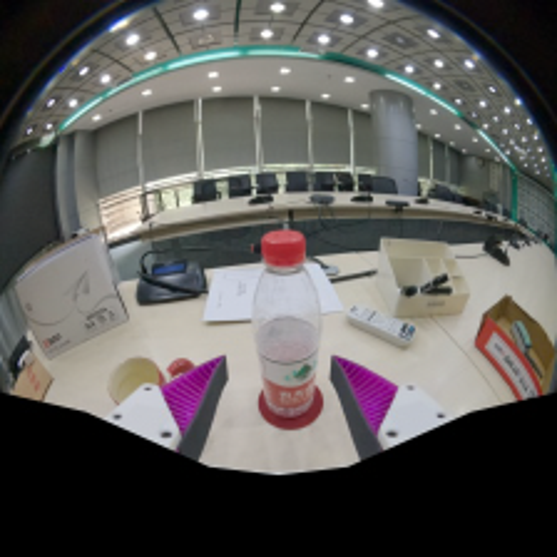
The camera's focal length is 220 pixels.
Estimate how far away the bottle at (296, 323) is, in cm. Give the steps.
Actual span: about 5.4 cm
Edge pixels: (254, 323), (319, 323)
Span in the image = 319 - 254 = 65 px
Distance from the camera = focal length * actual span / span in the image = 220 * 5.4 / 65 = 18.3 cm
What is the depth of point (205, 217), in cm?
152.6
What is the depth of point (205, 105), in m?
3.50
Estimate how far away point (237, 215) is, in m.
1.56
